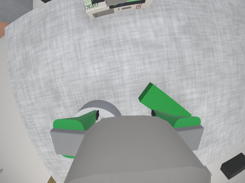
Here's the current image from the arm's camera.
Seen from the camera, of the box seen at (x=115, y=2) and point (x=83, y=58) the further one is point (x=83, y=58).
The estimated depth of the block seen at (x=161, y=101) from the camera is 233mm.
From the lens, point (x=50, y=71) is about 247mm away.
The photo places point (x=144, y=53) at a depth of 242mm.
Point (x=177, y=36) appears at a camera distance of 234mm.
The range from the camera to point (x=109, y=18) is 226mm.
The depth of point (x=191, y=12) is 220mm.
